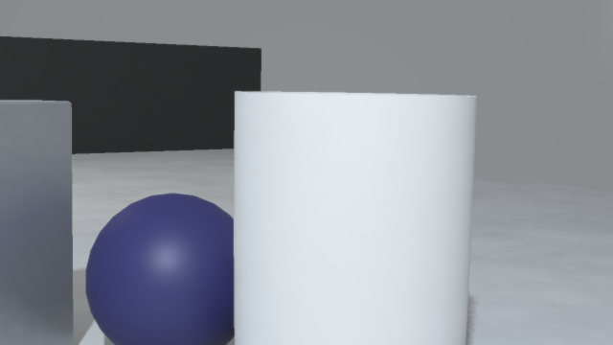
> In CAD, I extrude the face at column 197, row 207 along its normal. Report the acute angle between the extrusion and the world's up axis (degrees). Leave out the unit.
25
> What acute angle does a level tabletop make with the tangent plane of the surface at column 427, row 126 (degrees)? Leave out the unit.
90
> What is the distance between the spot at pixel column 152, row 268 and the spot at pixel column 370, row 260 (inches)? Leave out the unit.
3.5
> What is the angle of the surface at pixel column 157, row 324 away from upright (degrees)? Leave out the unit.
15
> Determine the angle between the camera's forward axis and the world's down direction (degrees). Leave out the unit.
84
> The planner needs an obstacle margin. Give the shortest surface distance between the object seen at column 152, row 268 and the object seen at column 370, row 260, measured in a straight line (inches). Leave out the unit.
0.2
